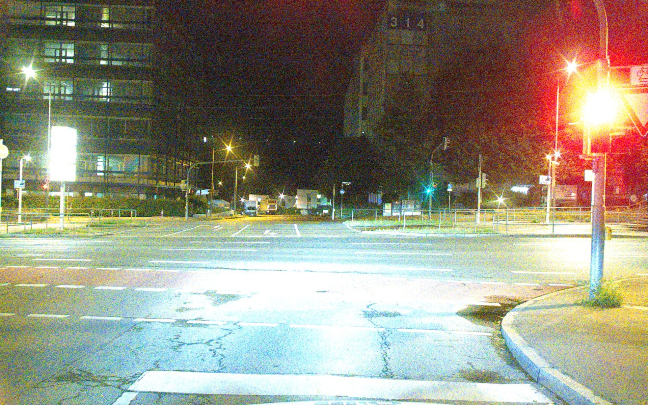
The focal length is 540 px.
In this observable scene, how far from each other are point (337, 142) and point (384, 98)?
8051 millimetres

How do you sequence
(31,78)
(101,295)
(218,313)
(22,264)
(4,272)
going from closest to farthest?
(218,313), (101,295), (4,272), (22,264), (31,78)

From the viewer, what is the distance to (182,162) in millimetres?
72392

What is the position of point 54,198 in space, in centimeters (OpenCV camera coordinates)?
(-2699, -5, 5353)

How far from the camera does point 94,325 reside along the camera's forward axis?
6.62 metres

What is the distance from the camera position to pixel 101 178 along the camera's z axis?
2320 inches

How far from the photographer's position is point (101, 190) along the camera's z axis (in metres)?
59.1

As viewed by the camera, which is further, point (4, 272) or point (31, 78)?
point (31, 78)

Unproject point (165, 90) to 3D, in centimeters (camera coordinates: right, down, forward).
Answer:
(-1922, -1213, 6381)

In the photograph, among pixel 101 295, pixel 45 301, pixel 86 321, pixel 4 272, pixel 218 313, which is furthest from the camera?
pixel 4 272

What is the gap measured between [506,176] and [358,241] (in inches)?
1407

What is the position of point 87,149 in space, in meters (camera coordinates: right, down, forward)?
(-26.10, -5.17, 58.87)

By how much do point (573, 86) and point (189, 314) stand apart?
51.2m

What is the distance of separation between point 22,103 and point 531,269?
2373 inches

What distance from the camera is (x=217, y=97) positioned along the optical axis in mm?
28210

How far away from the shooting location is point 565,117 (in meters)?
49.5

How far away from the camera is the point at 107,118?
5838cm

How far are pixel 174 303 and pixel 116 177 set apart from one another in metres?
54.9

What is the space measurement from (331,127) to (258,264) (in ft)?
60.4

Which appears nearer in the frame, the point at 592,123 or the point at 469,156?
the point at 592,123

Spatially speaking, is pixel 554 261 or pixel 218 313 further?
pixel 554 261

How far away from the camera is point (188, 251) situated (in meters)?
16.5

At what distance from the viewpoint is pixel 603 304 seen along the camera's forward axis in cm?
855
